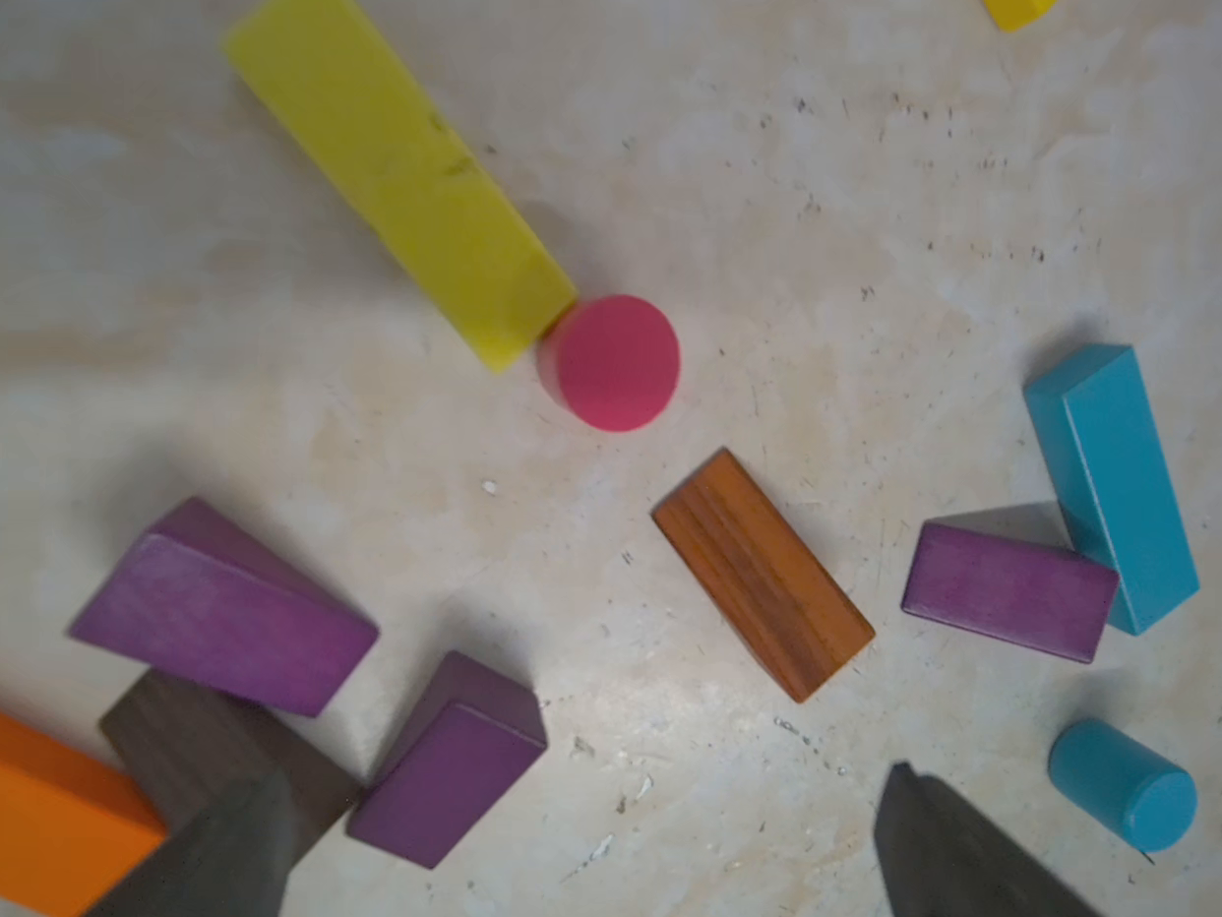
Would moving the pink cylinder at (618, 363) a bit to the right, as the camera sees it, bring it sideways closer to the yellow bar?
no
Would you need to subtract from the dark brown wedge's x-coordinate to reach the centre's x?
no
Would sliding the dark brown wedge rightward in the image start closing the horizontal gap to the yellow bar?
yes
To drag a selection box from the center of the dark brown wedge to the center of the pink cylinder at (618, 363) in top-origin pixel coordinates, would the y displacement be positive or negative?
negative
